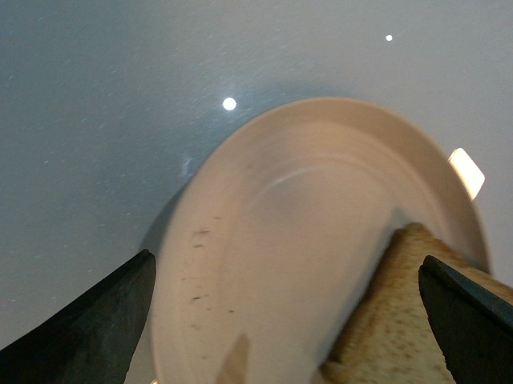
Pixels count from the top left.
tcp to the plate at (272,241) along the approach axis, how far Around 0.068 m to go.
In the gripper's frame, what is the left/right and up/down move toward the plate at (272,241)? You'd move 0.001 m right and 0.044 m down.
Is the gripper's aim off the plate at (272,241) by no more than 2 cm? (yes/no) no
